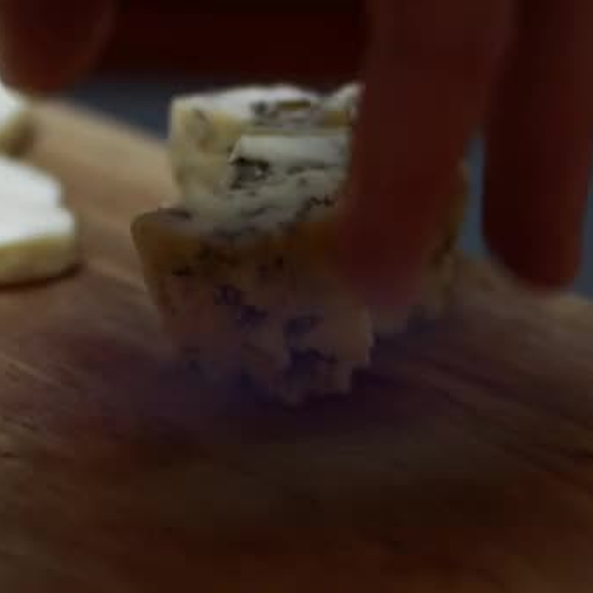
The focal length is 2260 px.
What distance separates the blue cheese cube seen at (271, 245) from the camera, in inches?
15.9 inches
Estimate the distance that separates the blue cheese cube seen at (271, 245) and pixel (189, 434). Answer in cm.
3.7 centimetres
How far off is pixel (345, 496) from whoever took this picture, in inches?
15.4 inches
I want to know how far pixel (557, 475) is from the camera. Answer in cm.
40.1 centimetres
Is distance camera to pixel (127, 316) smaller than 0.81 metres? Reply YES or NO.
YES
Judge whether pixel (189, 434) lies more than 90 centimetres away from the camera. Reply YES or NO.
NO
